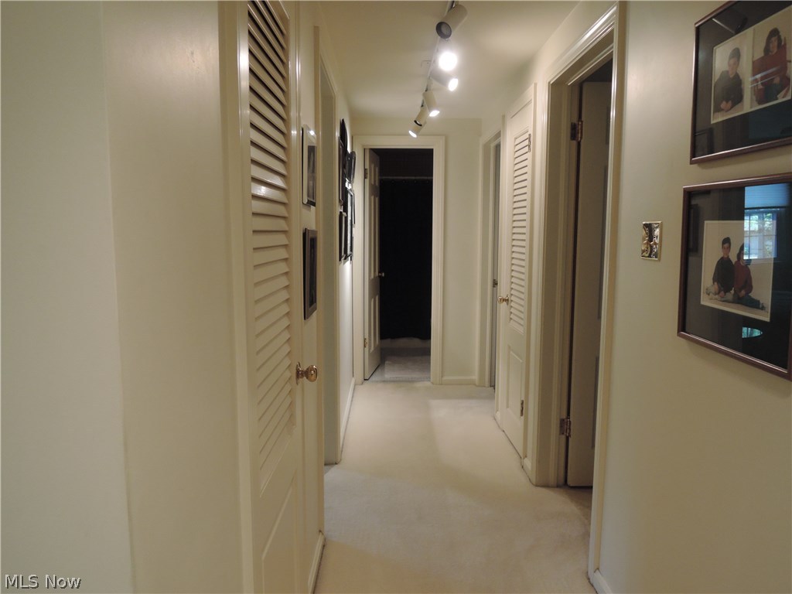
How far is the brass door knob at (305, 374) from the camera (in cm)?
166.6
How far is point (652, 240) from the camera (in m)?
1.665
